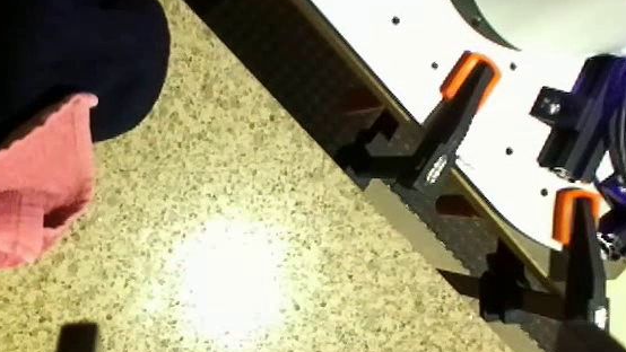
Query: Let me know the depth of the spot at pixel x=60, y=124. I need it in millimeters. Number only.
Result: 427
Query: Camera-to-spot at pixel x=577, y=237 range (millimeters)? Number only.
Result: 593
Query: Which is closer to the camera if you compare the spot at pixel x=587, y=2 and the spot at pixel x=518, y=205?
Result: spot at pixel x=587, y=2
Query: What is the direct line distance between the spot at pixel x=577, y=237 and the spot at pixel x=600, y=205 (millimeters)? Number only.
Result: 30
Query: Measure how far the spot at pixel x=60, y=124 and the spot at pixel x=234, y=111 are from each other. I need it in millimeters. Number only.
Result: 131
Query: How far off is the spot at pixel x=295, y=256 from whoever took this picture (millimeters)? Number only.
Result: 545
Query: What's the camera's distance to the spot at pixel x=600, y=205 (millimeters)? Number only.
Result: 607
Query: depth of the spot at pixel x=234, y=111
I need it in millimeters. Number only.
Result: 527
